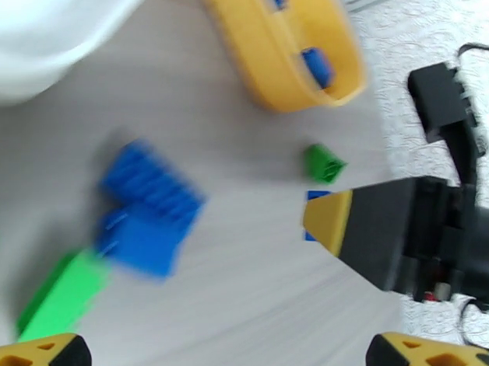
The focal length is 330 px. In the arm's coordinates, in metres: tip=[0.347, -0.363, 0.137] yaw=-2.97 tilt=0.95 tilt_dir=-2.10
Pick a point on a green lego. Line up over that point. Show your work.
Green lego: at (59, 304)
Where the gripper would land: (86, 313)
Gap right in the image ≈ -0.027 m
Gap up in the image ≈ 0.010 m
Image right, in the arm's axes = (cos(yaw), sin(yaw)) = (cos(-2.97), sin(-2.97)) = (-0.985, -0.171)
Image up, in the arm's axes = (-sin(yaw), cos(yaw)) = (0.171, -0.985)
Move = gap right × image right + gap up × image up = -0.027 × (-0.985, -0.171) + 0.010 × (0.171, -0.985) = (0.028, -0.005) m
Target = tip + move = (0.347, -0.363) + (0.028, -0.005) = (0.375, -0.368) m
Length of the move = √(0.028² + (-0.005)²) = 0.028 m
Lined up already (within 0.02 m)? 0.028 ≥ 0.02, so no
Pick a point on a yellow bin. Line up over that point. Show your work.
Yellow bin: at (267, 36)
Where the gripper would land: (86, 313)
Gap right in the image ≈ 0.101 m
Gap up in the image ≈ 0.208 m
Image right, in the arm's axes = (cos(yaw), sin(yaw)) = (cos(-2.97), sin(-2.97)) = (-0.985, -0.171)
Image up, in the arm's axes = (-sin(yaw), cos(yaw)) = (0.171, -0.985)
Move = gap right × image right + gap up × image up = 0.101 × (-0.985, -0.171) + 0.208 × (0.171, -0.985) = (-0.064, -0.222) m
Target = tip + move = (0.347, -0.363) + (-0.064, -0.222) = (0.283, -0.585) m
Length of the move = √((-0.064)² + (-0.222)²) = 0.231 m
Lined up already (within 0.02 m)? 0.231 ≥ 0.02, so no
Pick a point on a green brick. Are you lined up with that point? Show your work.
Green brick: at (323, 165)
Where the gripper would land: (86, 313)
Gap right in the image ≈ 0.219 m
Gap up in the image ≈ 0.131 m
Image right, in the arm's axes = (cos(yaw), sin(yaw)) = (cos(-2.97), sin(-2.97)) = (-0.985, -0.171)
Image up, in the arm's axes = (-sin(yaw), cos(yaw)) = (0.171, -0.985)
Move = gap right × image right + gap up × image up = 0.219 × (-0.985, -0.171) + 0.131 × (0.171, -0.985) = (-0.193, -0.166) m
Target = tip + move = (0.347, -0.363) + (-0.193, -0.166) = (0.154, -0.529) m
Length of the move = √((-0.193)² + (-0.166)²) = 0.255 m
Lined up (within 0.02 m)? 0.255 ≥ 0.02, so no
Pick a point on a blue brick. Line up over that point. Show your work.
Blue brick: at (139, 177)
Where the gripper would land: (86, 313)
Gap right in the image ≈ 0.021 m
Gap up in the image ≈ 0.082 m
Image right, in the arm's axes = (cos(yaw), sin(yaw)) = (cos(-2.97), sin(-2.97)) = (-0.985, -0.171)
Image up, in the arm's axes = (-sin(yaw), cos(yaw)) = (0.171, -0.985)
Move = gap right × image right + gap up × image up = 0.021 × (-0.985, -0.171) + 0.082 × (0.171, -0.985) = (-0.007, -0.084) m
Target = tip + move = (0.347, -0.363) + (-0.007, -0.084) = (0.340, -0.447) m
Length of the move = √((-0.007)² + (-0.084)²) = 0.084 m
Lined up already (within 0.02 m)? 0.084 ≥ 0.02, so no
